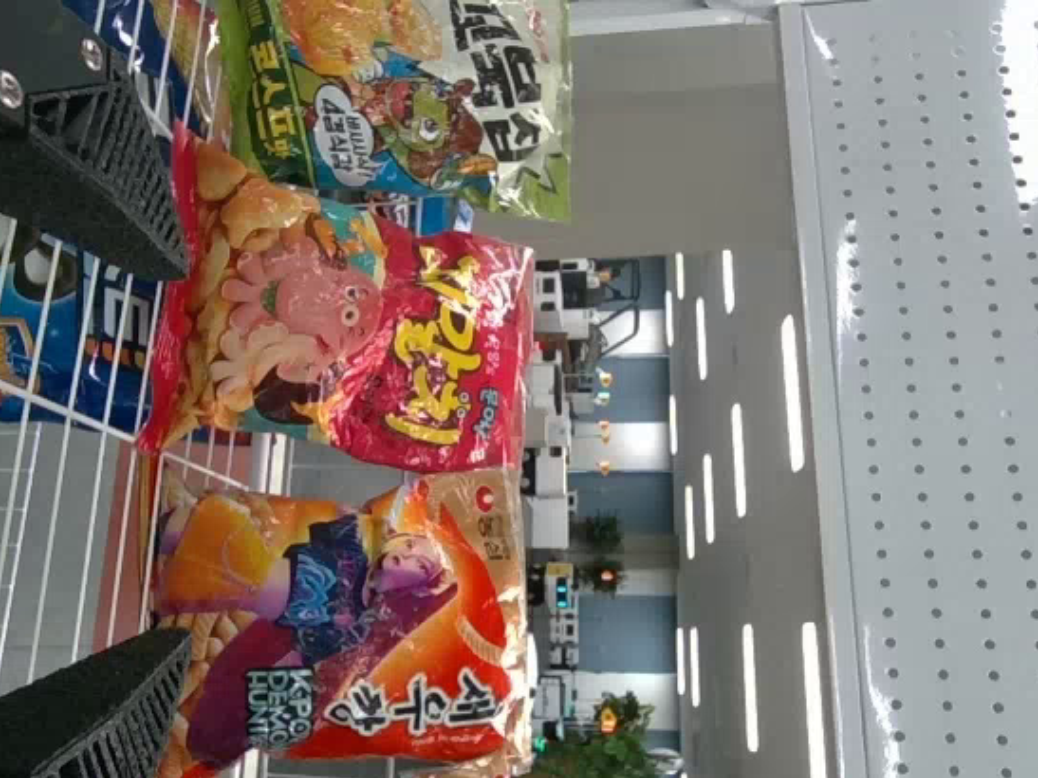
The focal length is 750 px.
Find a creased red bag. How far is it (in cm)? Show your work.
Location: (323, 323)
Edge pixels: (169, 290), (529, 331)
Apparent span = √((529 − 169)² + (331 − 290)²) = 362 px
Actual span ≈ 19.4 cm
Distance = focal length × actual span / apparent span = 750 × 19.4 / 362 = 40.2 cm
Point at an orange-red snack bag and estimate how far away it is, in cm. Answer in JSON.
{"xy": [355, 630], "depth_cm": 35.8}
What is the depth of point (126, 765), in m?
0.111
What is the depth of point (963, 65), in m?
0.479
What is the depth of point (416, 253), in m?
0.419
